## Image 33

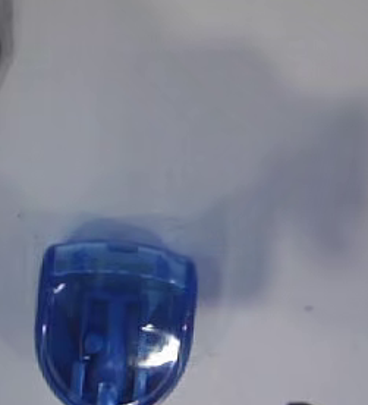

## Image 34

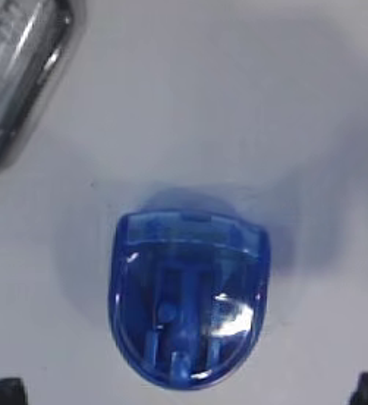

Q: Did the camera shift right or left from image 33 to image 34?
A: left
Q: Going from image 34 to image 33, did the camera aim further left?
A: no
